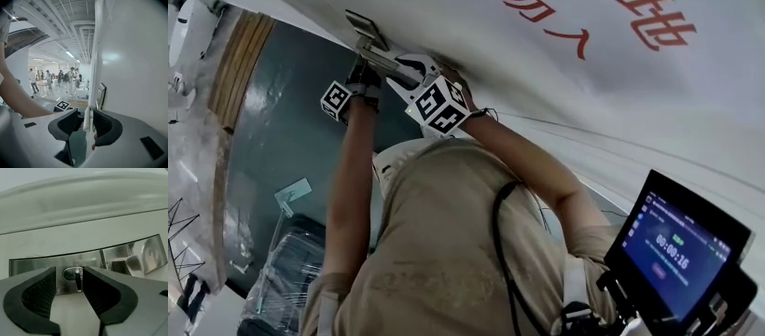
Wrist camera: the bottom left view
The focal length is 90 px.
> Please compare the point at [29, 208] and the point at [10, 295] and say which is nearer to the camera.
(A) the point at [10, 295] (B) the point at [29, 208]
A
> What's the depth to the point at [68, 226]?
(A) 41 cm (B) 65 cm (C) 26 cm (D) 17 cm
D
> How much distance separates the camera from the point at [81, 222]?
(A) 9 cm (B) 17 cm
B
